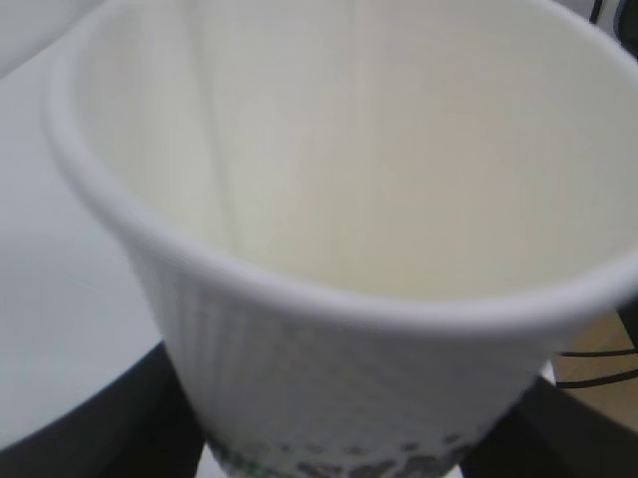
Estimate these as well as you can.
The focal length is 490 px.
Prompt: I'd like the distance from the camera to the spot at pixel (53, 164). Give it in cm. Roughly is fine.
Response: Estimated at 45 centimetres.

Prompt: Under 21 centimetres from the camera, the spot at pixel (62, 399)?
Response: no

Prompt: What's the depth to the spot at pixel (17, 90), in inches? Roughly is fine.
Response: 21 inches, roughly.

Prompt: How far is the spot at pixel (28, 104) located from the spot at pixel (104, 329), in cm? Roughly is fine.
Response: 33 centimetres or so.

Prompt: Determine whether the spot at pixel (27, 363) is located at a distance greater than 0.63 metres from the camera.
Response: no

